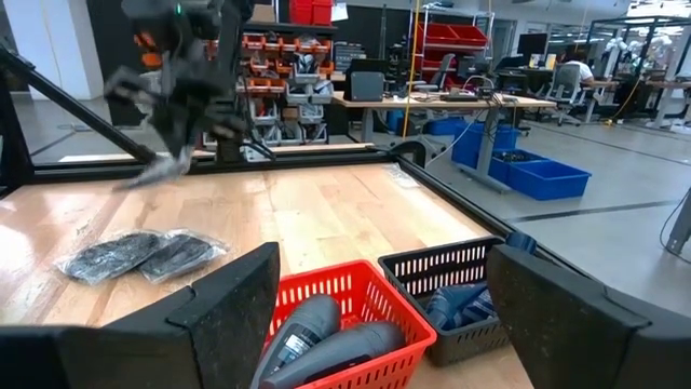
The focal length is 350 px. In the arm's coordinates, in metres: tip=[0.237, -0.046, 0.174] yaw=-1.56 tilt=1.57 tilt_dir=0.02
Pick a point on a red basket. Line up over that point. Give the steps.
Red basket: pixel (351, 281)
Going straight down, the gripper lands: below the picture
Gap right in the picture ≈ -0.005 m
Gap up in the picture ≈ 0.180 m
Picture right, in the arm's axes = (cos(yaw), sin(yaw)) = (cos(-1.56), sin(-1.56)) = (0.011, -1.000)
Picture up, in the arm's axes = (-sin(yaw), cos(yaw)) = (1.000, 0.011)
Move = gap right × picture right + gap up × picture up = -0.005 × (0.011, -1.000) + 0.180 × (1.000, 0.011) = (0.180, 0.007) m
Goal = tip + move = (0.237, -0.046) + (0.180, 0.007) = (0.417, -0.039) m
Distance to move = √(0.180² + 0.007²) = 0.180 m
Lined up already (within 0.02 m)? 0.180 ≥ 0.02, so no
